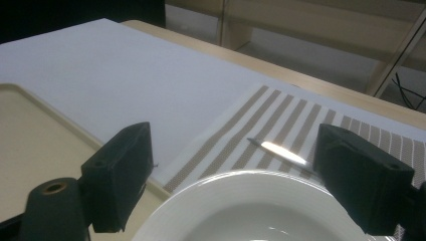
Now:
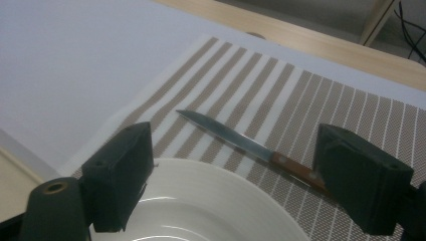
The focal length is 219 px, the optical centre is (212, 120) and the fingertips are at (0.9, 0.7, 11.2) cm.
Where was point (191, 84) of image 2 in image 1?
[255, 119]
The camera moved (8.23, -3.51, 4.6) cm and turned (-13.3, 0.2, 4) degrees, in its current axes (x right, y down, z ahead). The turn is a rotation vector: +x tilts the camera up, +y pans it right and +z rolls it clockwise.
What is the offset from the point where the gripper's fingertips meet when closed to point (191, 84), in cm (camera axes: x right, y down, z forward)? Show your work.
Same point in image 1: (255, 119)
Lens distortion: small
Corrected for the turn = (255, 119) rotated by (13.3, -0.2, -4) degrees = (253, 64)
Disparity in x = 253 − 191 = 62 px
Pixels from centre = 253 − 212 = 41 px
Depth = (focal length × move right − pixels from centre × move ahead) / disparity = (219 × 8.23 − 41 × 4.6) / 62 = (1802.37 − 188.6) / 62 = 1613.77 / 62 = 26.0 cm
Right of the camera = (x − centre x) × depth / focal length = (191 − 212) × 26.0 / 219 = -2.5 cm
Down from the camera = (y − centre y) × depth / focal length = (84 − 120) × 26.0 / 219 = -4.3 cm
Offset = (right, down, depth) − fingertips = (-2.5, -4.3, 26.0) − (0.9, 0.7, 11.2) = (-3.4, -5.0, 14.8) cm
Between the fingers? no
